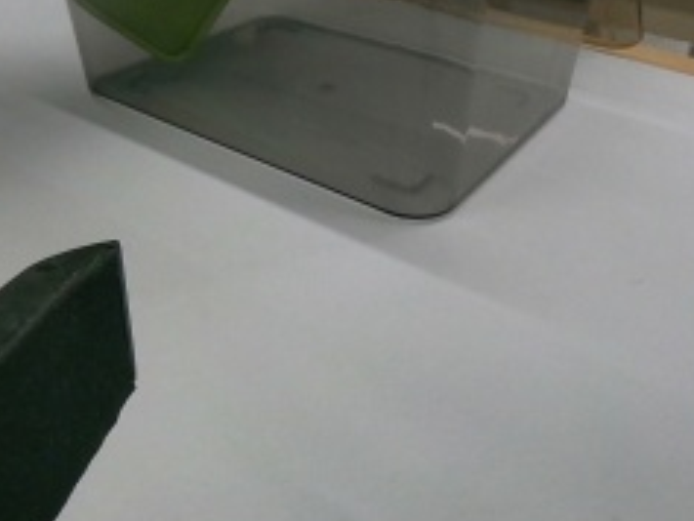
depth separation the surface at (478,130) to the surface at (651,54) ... 157 millimetres
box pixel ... (358,80)
